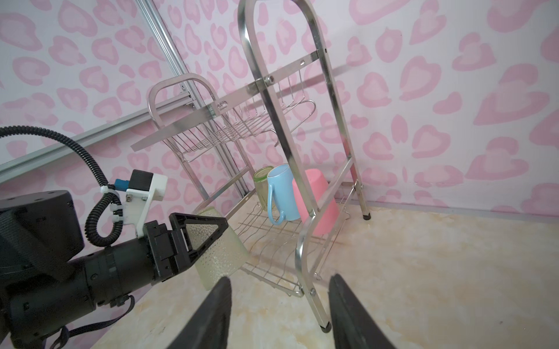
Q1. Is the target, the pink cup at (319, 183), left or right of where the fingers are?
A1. Right.

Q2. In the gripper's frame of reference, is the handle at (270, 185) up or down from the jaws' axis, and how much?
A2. 12 cm down.

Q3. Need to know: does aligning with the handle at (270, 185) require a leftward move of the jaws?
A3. Yes.

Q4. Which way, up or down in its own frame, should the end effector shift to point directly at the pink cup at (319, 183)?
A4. Down.

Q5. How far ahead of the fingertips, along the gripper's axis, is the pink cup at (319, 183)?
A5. About 24 cm.

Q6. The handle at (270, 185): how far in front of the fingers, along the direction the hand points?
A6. About 31 cm.

